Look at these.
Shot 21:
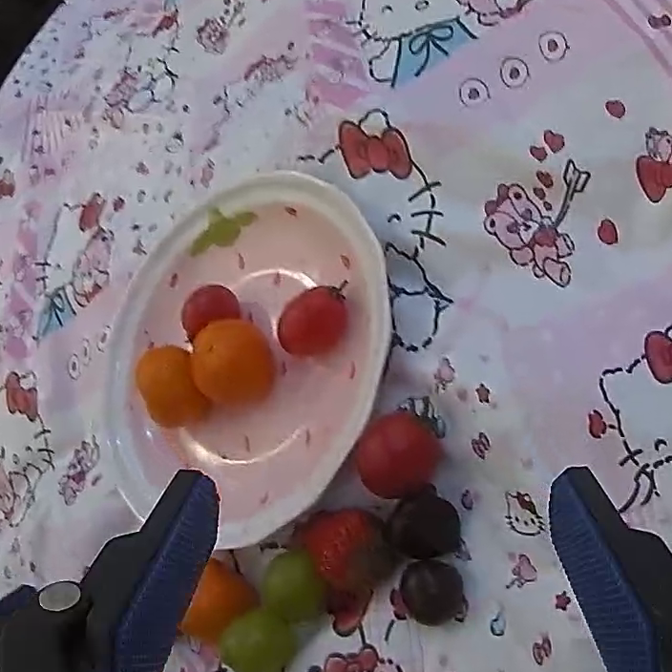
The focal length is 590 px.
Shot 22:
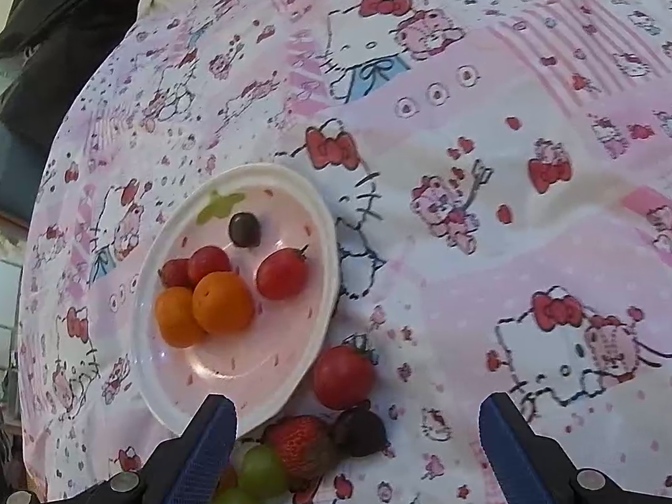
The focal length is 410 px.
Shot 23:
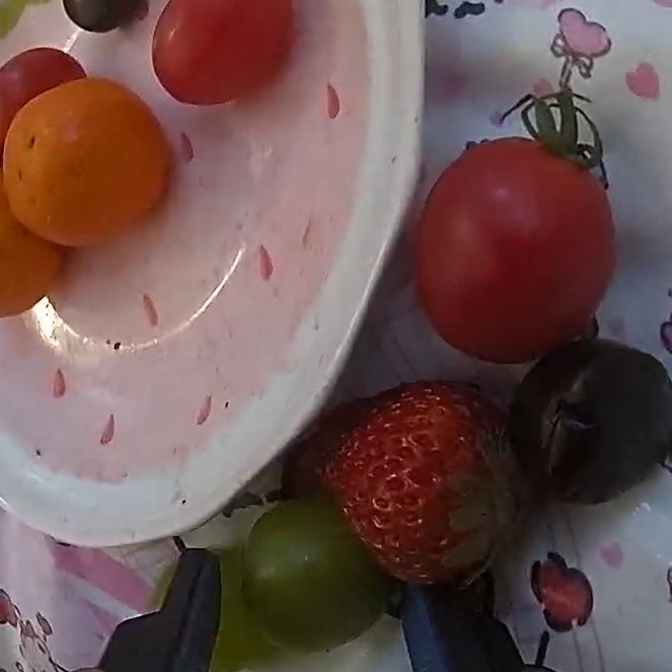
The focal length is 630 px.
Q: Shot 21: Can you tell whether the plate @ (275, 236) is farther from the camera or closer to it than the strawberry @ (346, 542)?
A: farther
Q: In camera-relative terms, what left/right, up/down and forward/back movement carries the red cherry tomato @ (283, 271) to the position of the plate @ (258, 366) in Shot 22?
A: left: 20 mm, down: 62 mm and forward: 12 mm
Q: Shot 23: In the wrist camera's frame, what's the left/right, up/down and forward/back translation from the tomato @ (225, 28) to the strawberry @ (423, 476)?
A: right: 35 mm, down: 90 mm and back: 21 mm
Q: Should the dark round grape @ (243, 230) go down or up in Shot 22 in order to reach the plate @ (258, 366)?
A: down
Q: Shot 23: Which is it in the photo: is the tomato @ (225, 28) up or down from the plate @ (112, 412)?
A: up
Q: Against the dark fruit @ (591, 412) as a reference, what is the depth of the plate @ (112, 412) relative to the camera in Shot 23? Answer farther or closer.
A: farther
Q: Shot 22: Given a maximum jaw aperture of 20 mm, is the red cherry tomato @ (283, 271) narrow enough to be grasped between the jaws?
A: nope
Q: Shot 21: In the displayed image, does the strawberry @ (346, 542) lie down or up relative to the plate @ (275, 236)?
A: down
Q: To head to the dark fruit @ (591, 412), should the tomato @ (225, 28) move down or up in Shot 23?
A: down
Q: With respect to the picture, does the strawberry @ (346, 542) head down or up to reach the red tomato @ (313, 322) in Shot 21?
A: up
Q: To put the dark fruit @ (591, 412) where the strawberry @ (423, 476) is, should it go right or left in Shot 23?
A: left
